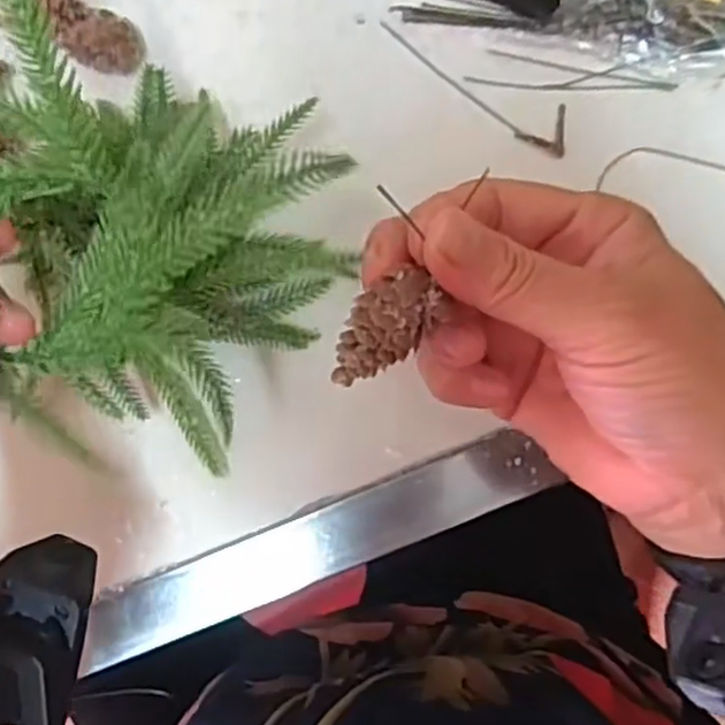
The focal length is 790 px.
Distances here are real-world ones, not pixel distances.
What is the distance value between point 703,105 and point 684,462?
196 mm

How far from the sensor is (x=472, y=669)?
13.83 inches

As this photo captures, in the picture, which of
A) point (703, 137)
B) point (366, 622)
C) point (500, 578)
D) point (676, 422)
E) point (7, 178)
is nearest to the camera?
point (7, 178)

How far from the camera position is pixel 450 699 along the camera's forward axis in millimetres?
325

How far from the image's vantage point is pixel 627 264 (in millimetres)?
240

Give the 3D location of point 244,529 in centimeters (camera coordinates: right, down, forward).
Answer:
(-5.2, 7.4, 34.0)

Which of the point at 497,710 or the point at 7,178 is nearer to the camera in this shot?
the point at 7,178

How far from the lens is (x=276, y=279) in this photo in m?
0.335

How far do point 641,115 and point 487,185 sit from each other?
153 mm

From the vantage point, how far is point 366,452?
1.134ft

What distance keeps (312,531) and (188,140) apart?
17.1 centimetres

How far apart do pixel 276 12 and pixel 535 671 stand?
0.320 m

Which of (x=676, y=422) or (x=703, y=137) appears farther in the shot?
(x=703, y=137)

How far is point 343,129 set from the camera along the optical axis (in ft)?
1.194

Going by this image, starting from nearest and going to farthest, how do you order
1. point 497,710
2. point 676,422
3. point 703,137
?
point 676,422
point 497,710
point 703,137

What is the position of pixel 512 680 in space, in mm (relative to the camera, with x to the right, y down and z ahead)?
(64, 139, 352)

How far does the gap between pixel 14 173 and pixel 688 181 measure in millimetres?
276

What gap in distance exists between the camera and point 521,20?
0.368 metres

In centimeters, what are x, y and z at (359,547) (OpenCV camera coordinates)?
(-0.2, 8.1, 34.4)

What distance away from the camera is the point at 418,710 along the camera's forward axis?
12.55 inches

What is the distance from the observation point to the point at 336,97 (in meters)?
0.368

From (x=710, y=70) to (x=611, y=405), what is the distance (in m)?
0.203
